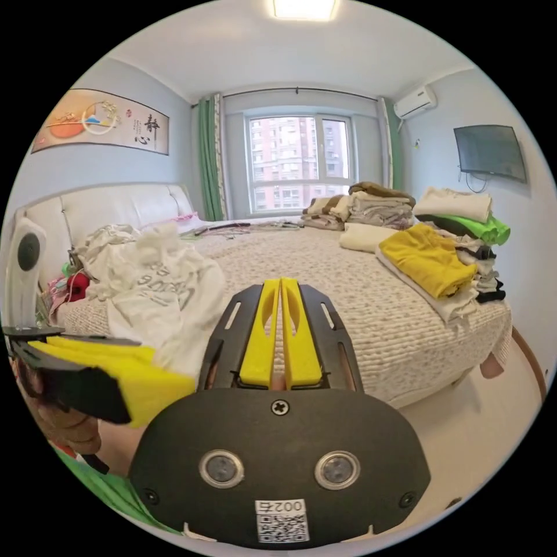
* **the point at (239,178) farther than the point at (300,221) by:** 1.16 m
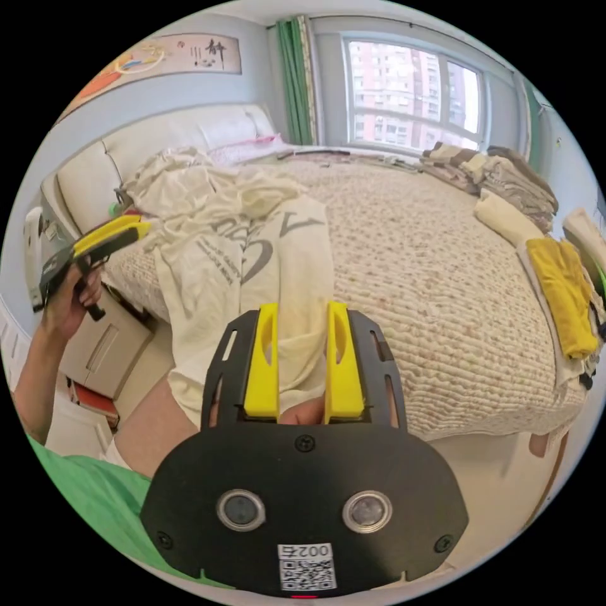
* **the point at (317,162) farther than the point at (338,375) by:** 0.78 m
